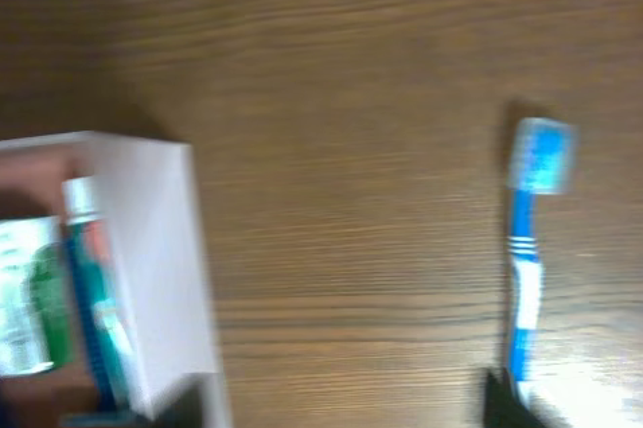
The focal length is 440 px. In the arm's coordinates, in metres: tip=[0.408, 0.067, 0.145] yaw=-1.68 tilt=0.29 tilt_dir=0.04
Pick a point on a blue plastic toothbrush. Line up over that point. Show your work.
Blue plastic toothbrush: at (541, 162)
Going straight down, the gripper lands at: (340, 260)
Gap right in the picture ≈ 0.101 m
Gap up in the picture ≈ 0.054 m
Picture right, in the arm's axes = (cos(yaw), sin(yaw)) = (cos(-1.68), sin(-1.68)) = (-0.109, -0.994)
Picture up, in the arm's axes = (-sin(yaw), cos(yaw)) = (0.994, -0.109)
Move = gap right · picture right + gap up · picture up = 0.101 · (-0.109, -0.994) + 0.054 · (0.994, -0.109) = (0.043, -0.106) m
Goal = tip + move = (0.408, 0.067) + (0.043, -0.106) = (0.451, -0.039) m
Length of the move = √(0.043² + (-0.106)²) = 0.114 m
Lined up already (within 0.02 m)? 0.114 ≥ 0.02, so no
